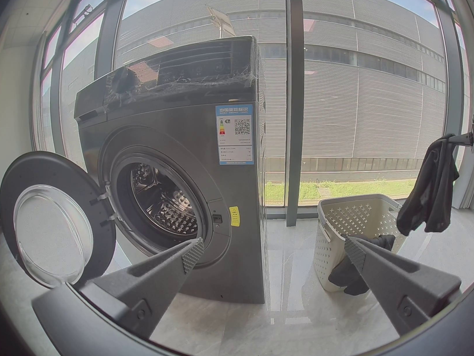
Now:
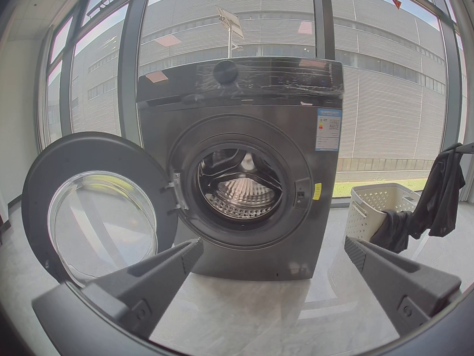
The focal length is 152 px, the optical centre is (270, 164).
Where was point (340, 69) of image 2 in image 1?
[248, 46]
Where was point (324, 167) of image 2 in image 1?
[239, 184]
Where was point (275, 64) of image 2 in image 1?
[166, 59]
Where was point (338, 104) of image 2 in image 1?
[245, 98]
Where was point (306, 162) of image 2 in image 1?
[213, 179]
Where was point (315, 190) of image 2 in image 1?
[231, 215]
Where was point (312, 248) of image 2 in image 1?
[252, 276]
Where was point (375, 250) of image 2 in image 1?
on the gripper
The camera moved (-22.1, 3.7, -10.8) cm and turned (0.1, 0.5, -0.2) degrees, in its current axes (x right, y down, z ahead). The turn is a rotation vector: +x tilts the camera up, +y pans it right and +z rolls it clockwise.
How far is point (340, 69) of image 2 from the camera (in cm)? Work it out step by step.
In image 1: (248, 46)
Lens distortion: too large to triangulate
Depth ≈ 33.0 cm
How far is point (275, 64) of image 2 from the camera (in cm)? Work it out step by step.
In image 1: (166, 59)
Lens distortion: too large to triangulate
Depth ≈ 33.0 cm
